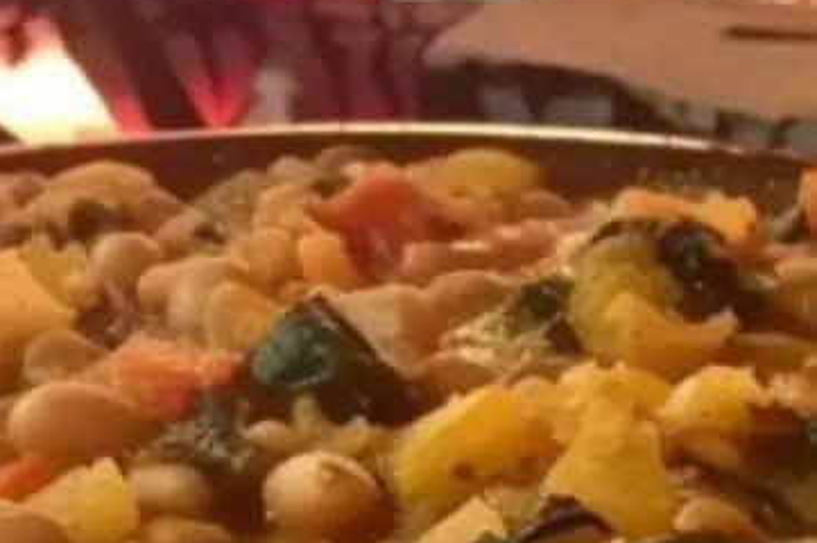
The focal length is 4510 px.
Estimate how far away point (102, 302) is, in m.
0.587
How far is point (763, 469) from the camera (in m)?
0.521
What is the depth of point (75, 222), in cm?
61.9
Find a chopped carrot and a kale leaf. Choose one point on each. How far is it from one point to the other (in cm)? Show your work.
Chopped carrot: at (164, 374), depth ≈ 54.8 cm
Kale leaf: at (331, 365), depth ≈ 53.8 cm
Difference in the image plane ≈ 2.0 cm
Depth difference = 54.8 − 53.8 = 1.0 cm
Straight-line distance = √(difference in the image plane² + depth difference²) = √(2.0² + 1.0²) = 2.2 cm
